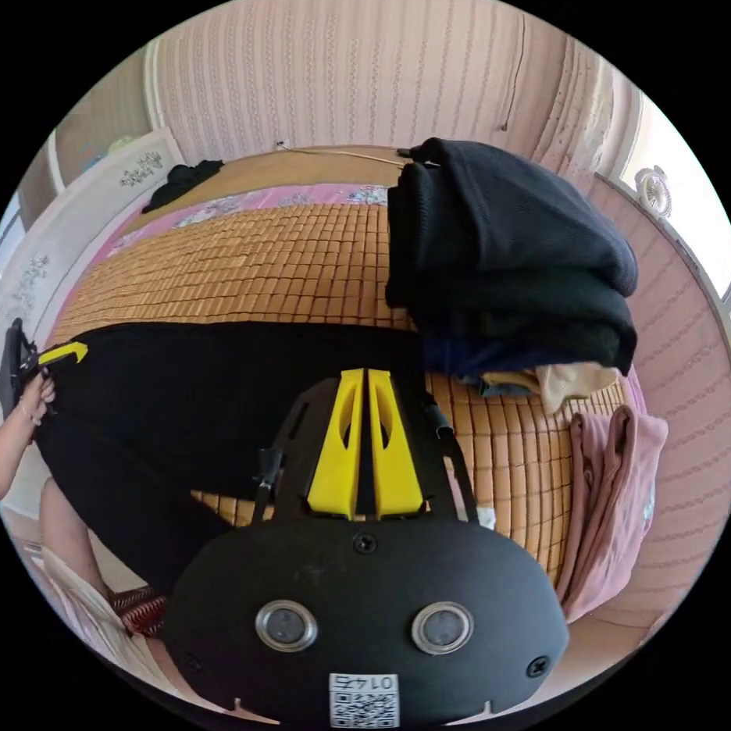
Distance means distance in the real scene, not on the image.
measured distance point (x=512, y=426) to point (x=536, y=471): 0.07 meters
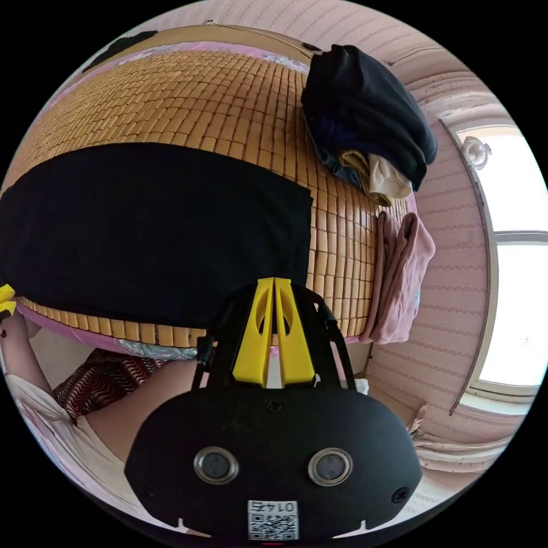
measured distance point (x=231, y=283) to point (x=169, y=266): 0.09 meters
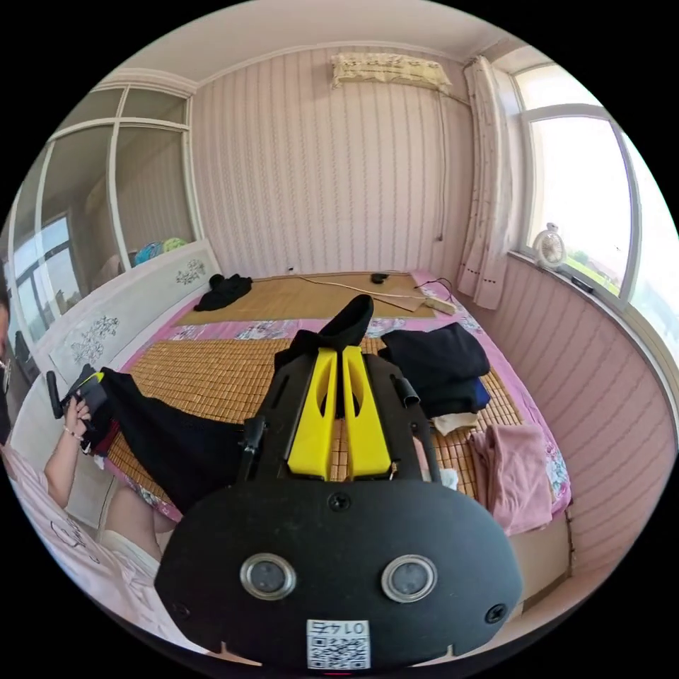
measured distance point (x=488, y=261) to point (x=426, y=494): 1.83 meters
